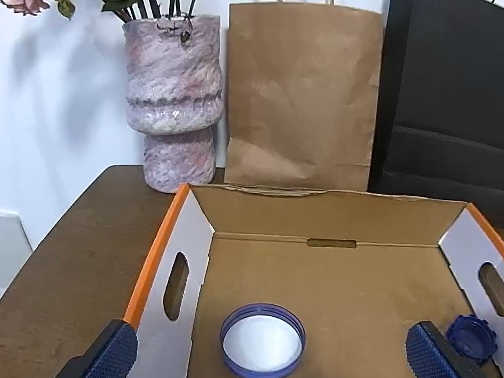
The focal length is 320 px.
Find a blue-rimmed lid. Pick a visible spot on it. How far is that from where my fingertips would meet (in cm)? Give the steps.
Where the fingertips would meet: at (269, 312), depth: about 13.1 cm
Blue-rimmed lid: at (262, 338), depth: about 25.0 cm
Forward = object depth - fingertip depth = 25.0 - 13.1 = 11.9 cm
Right of the fingertips: about -0.6 cm
Down from the fingertips: about 5.5 cm
Total distance = sqrt(forward^2 + right^2 + down^2) = sqrt(11.9^2 + (-0.6)^2 + 5.5^2) = 13.1 cm
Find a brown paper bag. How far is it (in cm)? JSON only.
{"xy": [302, 66], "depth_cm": 36.7}
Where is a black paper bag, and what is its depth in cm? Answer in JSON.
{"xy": [464, 132], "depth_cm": 34.8}
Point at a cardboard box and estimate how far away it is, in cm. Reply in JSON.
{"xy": [360, 266], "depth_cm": 33.2}
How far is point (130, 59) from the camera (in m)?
0.314
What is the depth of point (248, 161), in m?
0.443
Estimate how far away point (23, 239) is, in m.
0.651
